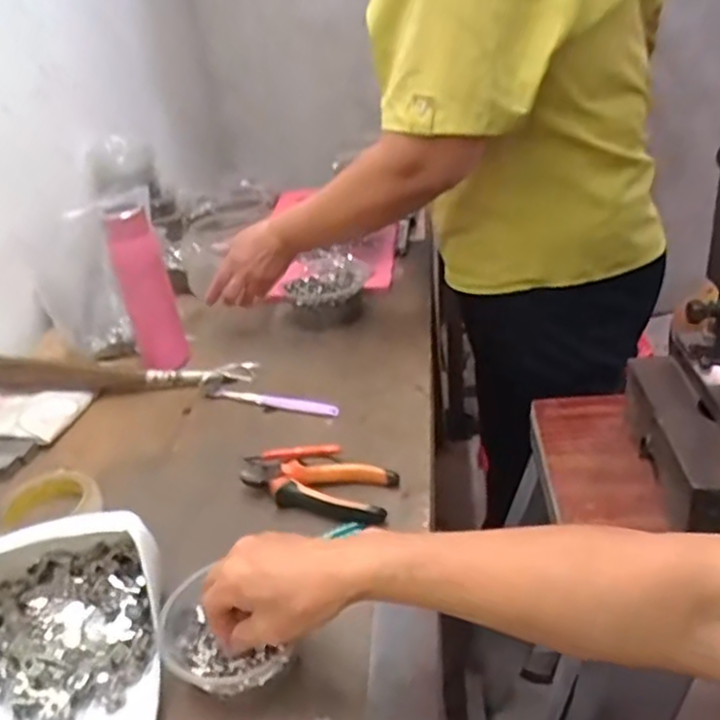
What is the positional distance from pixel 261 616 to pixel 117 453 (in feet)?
1.29

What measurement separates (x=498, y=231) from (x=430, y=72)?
22.3cm

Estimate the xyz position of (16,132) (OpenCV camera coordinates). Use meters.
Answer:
(-0.569, -0.377, 1.110)

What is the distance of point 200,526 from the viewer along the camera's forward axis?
66.2 cm

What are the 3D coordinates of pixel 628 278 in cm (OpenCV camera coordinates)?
(33.9, -10.2, 84.6)

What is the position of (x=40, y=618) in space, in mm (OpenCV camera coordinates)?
(-236, 191, 494)

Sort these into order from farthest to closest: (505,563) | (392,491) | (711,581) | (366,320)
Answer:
(366,320) > (392,491) > (505,563) > (711,581)

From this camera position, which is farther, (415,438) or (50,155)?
(50,155)

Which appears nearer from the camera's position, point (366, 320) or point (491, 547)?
point (491, 547)

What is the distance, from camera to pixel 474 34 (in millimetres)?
657

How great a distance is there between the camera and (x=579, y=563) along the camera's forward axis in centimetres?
37.9

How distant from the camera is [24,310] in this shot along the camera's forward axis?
3.194 feet

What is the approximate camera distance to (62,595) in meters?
0.51

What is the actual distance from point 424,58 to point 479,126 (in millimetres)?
88

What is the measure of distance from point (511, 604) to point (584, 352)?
0.56 m

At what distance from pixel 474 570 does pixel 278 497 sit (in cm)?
27.1

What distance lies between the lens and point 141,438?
2.522 feet

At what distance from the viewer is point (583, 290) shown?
2.775 ft

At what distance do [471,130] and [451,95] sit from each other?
0.133ft

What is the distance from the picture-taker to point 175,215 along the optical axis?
4.417ft

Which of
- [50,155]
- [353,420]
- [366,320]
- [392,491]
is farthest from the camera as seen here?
[50,155]

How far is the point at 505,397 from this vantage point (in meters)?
1.22

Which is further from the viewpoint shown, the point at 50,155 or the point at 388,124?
the point at 50,155
